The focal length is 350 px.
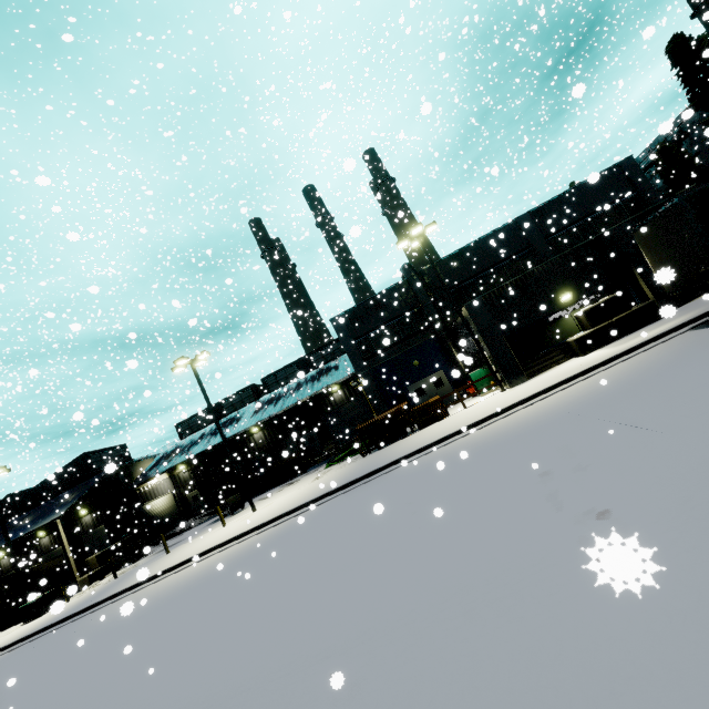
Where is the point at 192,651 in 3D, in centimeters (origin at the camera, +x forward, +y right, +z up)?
(704, -322, -591)

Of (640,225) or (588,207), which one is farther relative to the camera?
(588,207)

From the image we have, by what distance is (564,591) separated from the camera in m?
3.89

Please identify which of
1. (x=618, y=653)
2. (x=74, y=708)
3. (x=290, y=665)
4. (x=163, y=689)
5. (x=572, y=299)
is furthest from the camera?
(x=572, y=299)

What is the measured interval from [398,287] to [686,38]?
22.0m

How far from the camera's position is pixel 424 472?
38.2 ft

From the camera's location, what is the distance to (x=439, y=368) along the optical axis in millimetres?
26969

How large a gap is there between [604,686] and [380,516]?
7015 mm

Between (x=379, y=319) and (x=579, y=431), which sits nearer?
(x=579, y=431)

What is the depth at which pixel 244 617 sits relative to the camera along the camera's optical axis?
292 inches

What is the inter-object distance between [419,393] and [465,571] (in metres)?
22.3

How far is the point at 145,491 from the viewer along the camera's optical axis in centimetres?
3453

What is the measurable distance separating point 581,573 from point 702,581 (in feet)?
3.60

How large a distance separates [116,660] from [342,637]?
750 cm

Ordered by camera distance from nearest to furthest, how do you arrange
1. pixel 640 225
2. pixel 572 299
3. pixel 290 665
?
pixel 290 665 < pixel 640 225 < pixel 572 299

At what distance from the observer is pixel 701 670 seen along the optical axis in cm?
255

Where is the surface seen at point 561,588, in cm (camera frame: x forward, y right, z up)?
(395, 230, -261)

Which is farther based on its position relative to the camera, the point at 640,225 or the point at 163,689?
the point at 640,225

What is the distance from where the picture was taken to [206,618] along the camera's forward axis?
27.6ft

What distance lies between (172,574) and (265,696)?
46.2ft

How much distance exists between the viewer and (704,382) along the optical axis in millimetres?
7621

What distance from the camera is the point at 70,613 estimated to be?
1720cm

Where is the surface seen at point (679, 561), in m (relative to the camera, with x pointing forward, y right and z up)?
(3.54, 3.24, -2.06)
